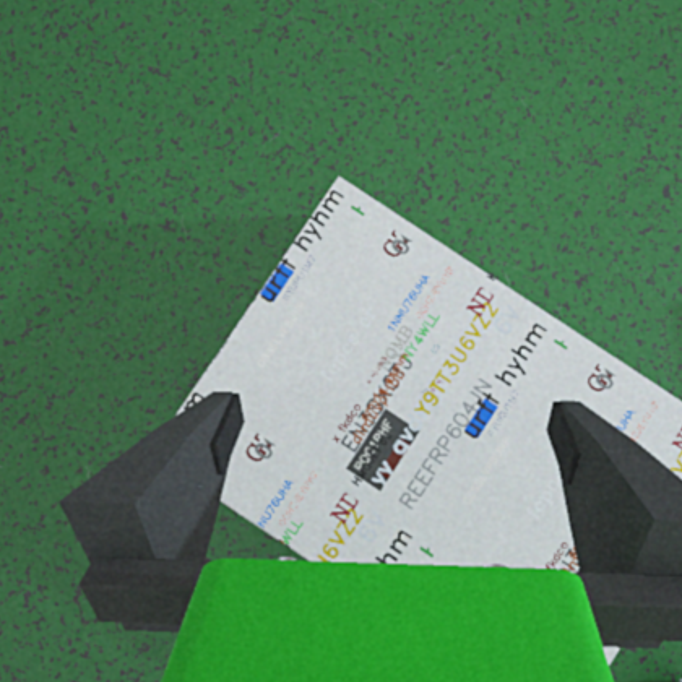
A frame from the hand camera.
Gripper aimed at the book seen at (421, 403), within 4.8 cm? Write 1 for yes and 0 for no.
1

How much more must the gripper move forward for its fingers to be level with the book seen at (421, 403)? No need to be exact.
3 cm.

How far does the TCP still need to travel forward to reach the level of the point at (273, 205)? No need to be exact.
11 cm.

fingertips—the point at (410, 34) distance? No need to be exact.
18 cm.

